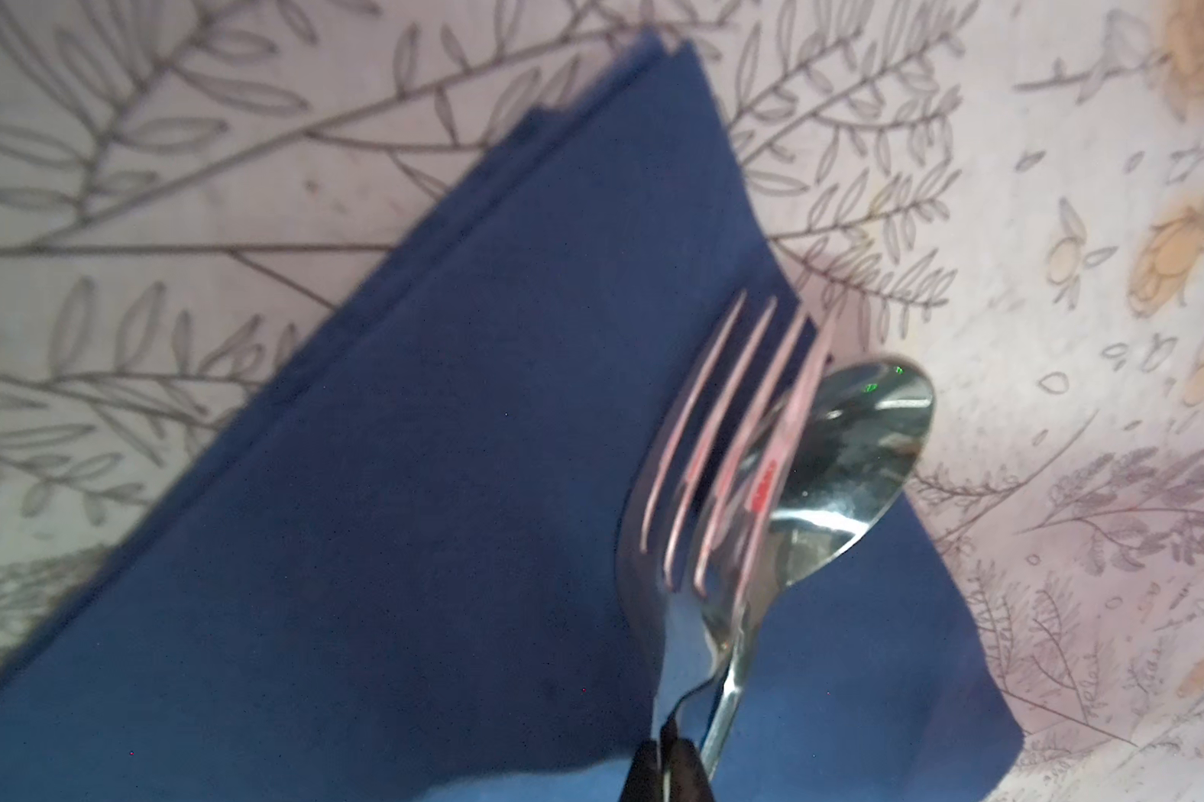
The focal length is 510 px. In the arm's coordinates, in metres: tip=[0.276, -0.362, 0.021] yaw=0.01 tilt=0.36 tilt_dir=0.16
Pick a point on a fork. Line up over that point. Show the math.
Fork: pixel (702, 436)
Spot straight below the gripper: (649, 731)
Gap right in the picture: about 0.008 m
Gap up in the picture: about 0.058 m
Picture right, in the arm's axes = (cos(yaw), sin(yaw)) = (cos(0.01), sin(0.01)) = (1.000, 0.010)
Picture up, in the arm's axes = (-sin(yaw), cos(yaw)) = (-0.010, 1.000)
Move = gap right * picture right + gap up * picture up = 0.008 * (1.000, 0.010) + 0.058 * (-0.010, 1.000) = (0.007, 0.058) m
Goal = tip + move = (0.276, -0.362) + (0.007, 0.058) = (0.283, -0.304) m
Length of the move = sqrt(0.007^2 + 0.058^2) = 0.058 m
Lined up before the move (within 0.02 m)? 0.058 >= 0.02, so no
